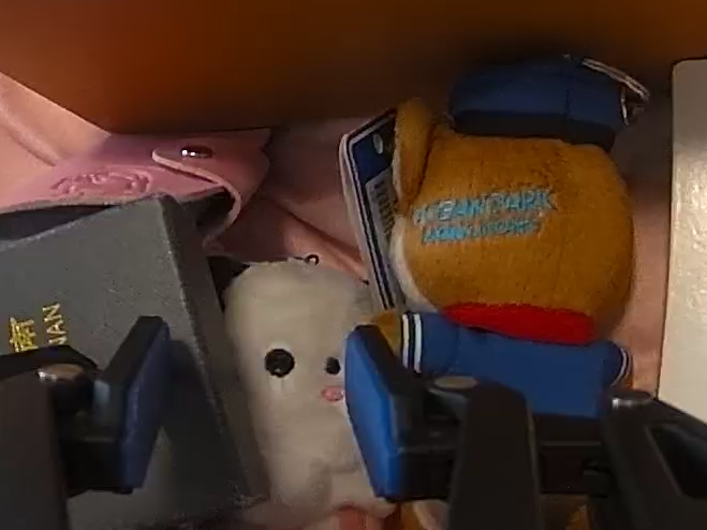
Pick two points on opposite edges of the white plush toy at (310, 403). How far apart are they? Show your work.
Physical size: about 6.8 cm
Edge pixels: (294, 259), (324, 516)
Size in the image = sqrt((324 - 294)^2 + (516 - 259)^2) = 259 px
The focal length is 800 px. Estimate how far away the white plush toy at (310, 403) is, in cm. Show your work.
Depth = focal length * physical size / size in the image = 800 * 6.8 / 259 = 21.0 cm
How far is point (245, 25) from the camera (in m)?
0.22
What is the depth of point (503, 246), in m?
0.18
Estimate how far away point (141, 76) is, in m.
0.26
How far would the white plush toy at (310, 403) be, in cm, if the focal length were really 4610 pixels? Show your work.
Depth = focal length * physical size / size in the image = 4610 * 6.8 / 259 = 121.0 cm
